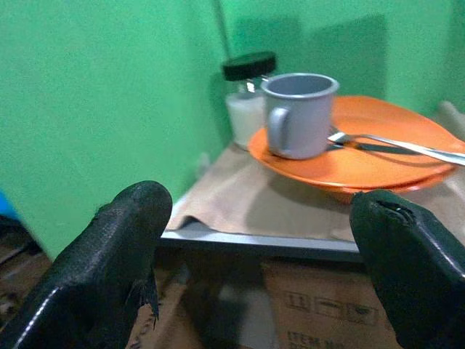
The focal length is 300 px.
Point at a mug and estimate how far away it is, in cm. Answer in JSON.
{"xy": [298, 115], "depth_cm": 30.9}
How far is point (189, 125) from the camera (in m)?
0.450
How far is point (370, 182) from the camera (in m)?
0.290
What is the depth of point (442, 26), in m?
0.435
